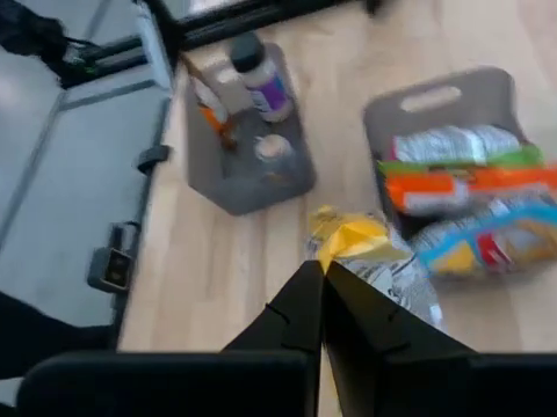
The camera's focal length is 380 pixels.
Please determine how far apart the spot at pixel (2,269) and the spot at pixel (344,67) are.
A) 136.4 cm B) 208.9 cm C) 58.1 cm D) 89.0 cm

B) 208.9 cm

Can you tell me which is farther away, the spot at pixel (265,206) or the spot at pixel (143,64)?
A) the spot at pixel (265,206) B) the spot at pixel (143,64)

B) the spot at pixel (143,64)

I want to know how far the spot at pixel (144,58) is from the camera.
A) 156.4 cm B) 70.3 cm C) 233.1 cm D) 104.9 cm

B) 70.3 cm

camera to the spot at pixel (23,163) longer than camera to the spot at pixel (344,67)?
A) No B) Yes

B) Yes

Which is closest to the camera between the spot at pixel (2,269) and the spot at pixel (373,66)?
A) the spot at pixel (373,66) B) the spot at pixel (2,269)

A) the spot at pixel (373,66)

